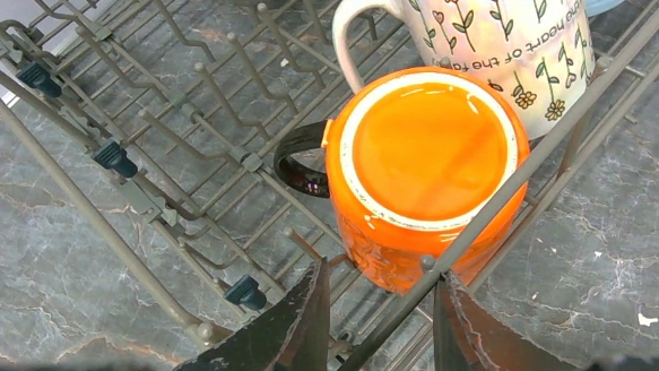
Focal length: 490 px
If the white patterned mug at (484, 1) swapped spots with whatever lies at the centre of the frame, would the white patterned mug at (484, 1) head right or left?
left
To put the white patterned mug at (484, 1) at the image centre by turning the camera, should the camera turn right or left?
right
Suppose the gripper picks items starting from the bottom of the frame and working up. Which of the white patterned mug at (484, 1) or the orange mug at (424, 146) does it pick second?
the white patterned mug
